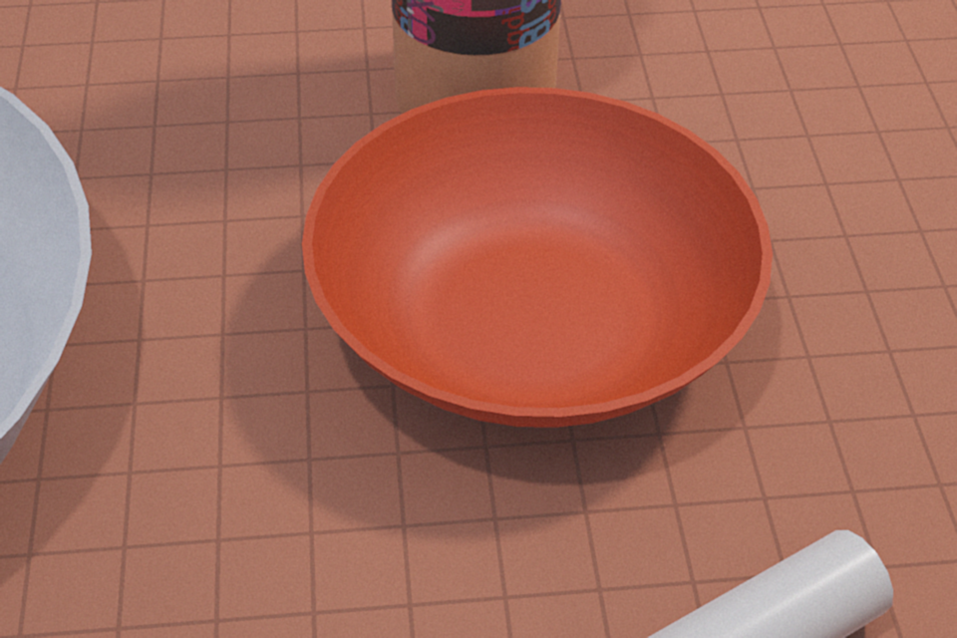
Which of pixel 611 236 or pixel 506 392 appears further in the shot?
pixel 611 236

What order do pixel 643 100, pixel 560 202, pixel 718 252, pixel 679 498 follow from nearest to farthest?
pixel 679 498 < pixel 718 252 < pixel 560 202 < pixel 643 100

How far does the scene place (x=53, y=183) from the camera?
470 mm

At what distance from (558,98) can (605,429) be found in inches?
4.65

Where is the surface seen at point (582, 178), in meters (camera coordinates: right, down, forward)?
(0.035, -0.047, 0.507)

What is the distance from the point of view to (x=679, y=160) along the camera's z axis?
1.612 feet

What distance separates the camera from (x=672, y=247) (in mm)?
489

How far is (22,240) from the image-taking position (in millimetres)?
484

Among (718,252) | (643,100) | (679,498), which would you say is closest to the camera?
(679,498)

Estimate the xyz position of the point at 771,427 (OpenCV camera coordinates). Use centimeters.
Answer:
(8.9, 3.3, 45.5)

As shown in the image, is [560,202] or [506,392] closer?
[506,392]

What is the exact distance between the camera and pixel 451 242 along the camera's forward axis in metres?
0.500

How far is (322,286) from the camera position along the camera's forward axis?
0.443 meters

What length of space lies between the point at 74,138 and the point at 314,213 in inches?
5.09

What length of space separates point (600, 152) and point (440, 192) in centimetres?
5.6

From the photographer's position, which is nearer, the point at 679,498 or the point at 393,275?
the point at 679,498

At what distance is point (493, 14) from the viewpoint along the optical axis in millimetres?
501

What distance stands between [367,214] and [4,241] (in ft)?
0.395

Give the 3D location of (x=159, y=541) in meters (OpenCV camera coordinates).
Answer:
(-0.090, 0.063, 0.425)

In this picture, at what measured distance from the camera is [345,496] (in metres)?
0.436

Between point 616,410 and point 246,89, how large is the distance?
0.224m

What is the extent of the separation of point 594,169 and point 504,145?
0.103 ft

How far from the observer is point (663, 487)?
1.441 ft
